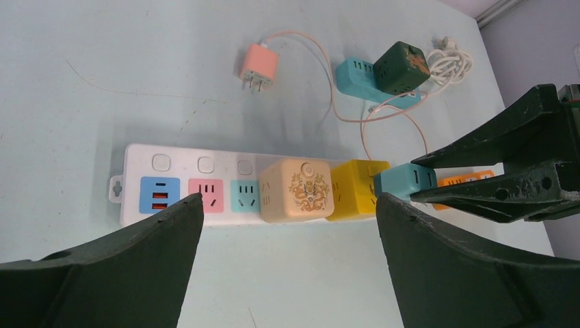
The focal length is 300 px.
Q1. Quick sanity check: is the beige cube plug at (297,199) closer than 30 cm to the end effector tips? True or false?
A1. true

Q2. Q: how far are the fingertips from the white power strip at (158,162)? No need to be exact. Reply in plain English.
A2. The Euclidean distance from the gripper fingertips to the white power strip at (158,162) is 18 cm.

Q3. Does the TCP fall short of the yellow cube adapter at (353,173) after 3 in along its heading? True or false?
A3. true

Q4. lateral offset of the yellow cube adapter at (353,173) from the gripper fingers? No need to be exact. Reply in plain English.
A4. To line the gripper up with the yellow cube adapter at (353,173), it needs to move 7 cm to the right.

